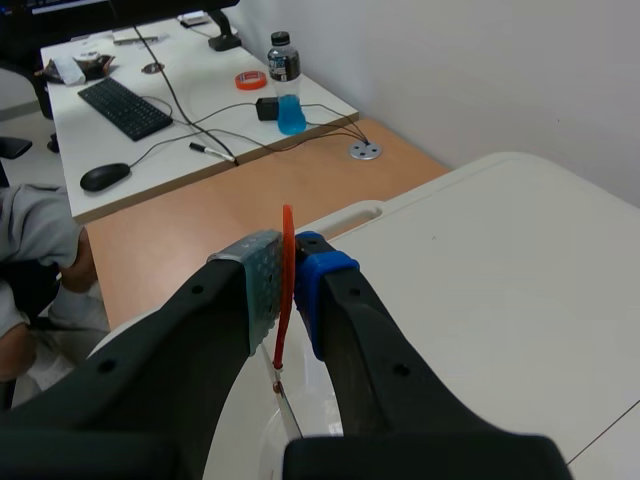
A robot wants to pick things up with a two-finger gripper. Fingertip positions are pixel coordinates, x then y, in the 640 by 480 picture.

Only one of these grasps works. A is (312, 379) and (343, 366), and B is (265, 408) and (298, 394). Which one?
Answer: B

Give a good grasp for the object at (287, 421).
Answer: [[248, 433], [314, 379]]

